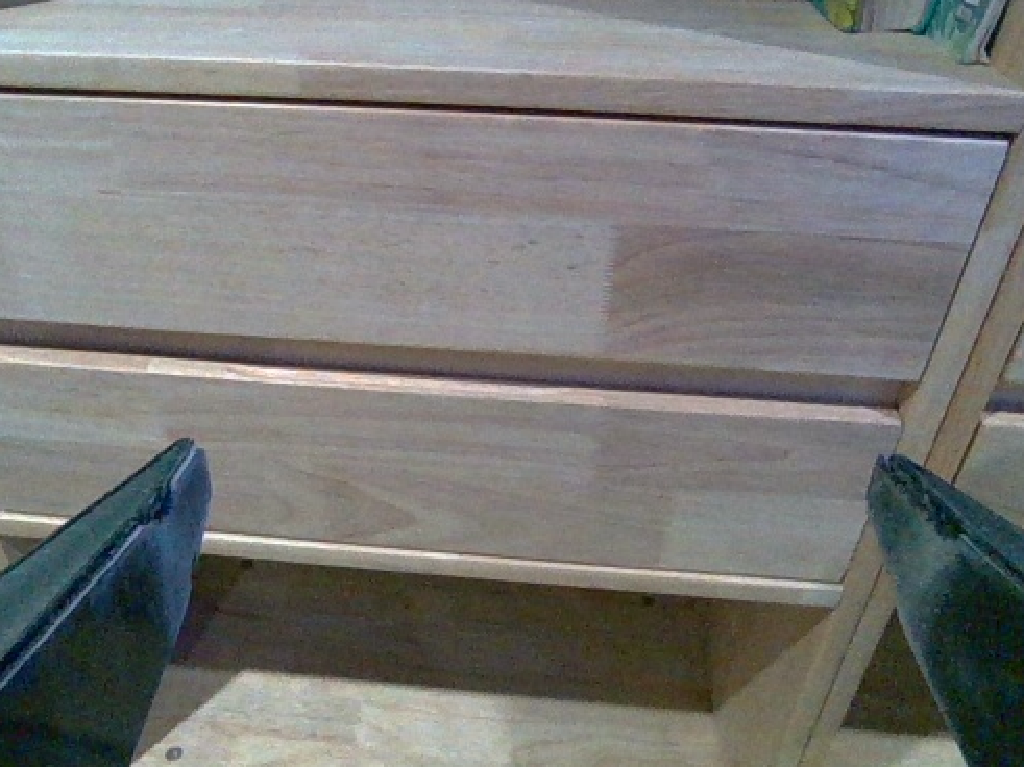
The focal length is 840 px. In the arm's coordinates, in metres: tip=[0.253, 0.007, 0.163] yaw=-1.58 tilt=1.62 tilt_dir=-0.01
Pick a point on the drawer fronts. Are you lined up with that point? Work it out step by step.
Drawer fronts: at (401, 238)
Spot straight below the gripper: (518, 690)
Gap right in the picture ≈ -0.037 m
Gap up in the picture ≈ 0.295 m
Picture right, in the arm's axes = (cos(yaw), sin(yaw)) = (cos(-1.58), sin(-1.58)) = (-0.009, -1.000)
Picture up, in the arm's axes = (-sin(yaw), cos(yaw)) = (1.000, -0.009)
Move = gap right × picture right + gap up × picture up = -0.037 × (-0.009, -1.000) + 0.295 × (1.000, -0.009) = (0.295, 0.034) m
Goal = tip + move = (0.253, 0.007) + (0.295, 0.034) = (0.548, 0.041) m
Distance to move = √(0.295² + 0.034²) = 0.297 m
Lined up (within 0.02 m)? 0.297 ≥ 0.02, so no
